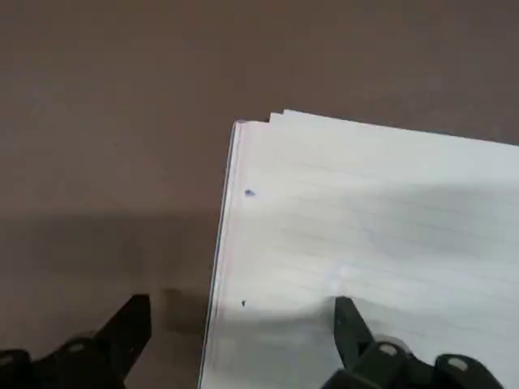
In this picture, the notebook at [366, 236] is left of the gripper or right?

Right.

